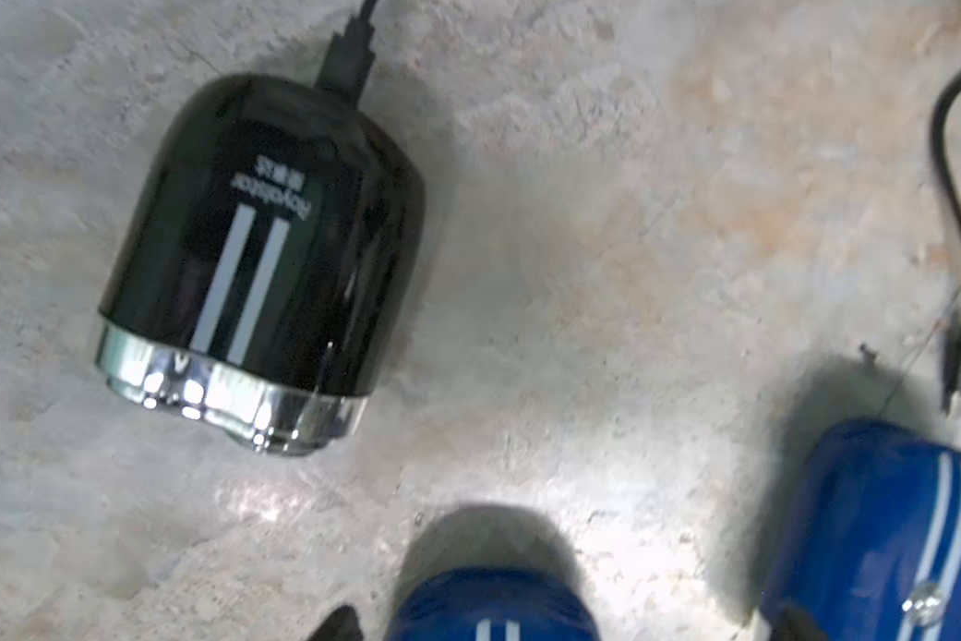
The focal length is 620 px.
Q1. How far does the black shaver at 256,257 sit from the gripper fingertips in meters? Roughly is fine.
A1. 0.08 meters

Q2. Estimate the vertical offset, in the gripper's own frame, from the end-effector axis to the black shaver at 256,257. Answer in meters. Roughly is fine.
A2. 0.04 meters up

